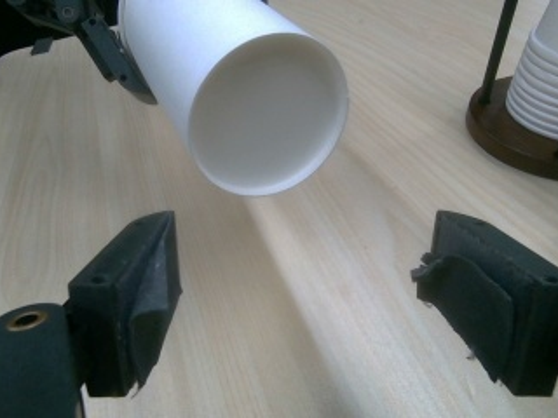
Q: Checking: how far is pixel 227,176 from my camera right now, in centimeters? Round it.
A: about 12 cm
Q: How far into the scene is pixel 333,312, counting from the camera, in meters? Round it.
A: about 0.17 m
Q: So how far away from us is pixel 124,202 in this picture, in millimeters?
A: about 239 mm
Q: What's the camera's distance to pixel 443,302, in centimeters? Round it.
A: about 9 cm
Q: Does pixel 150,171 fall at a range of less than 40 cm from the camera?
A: yes
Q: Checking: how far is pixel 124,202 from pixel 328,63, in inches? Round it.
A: about 7 in
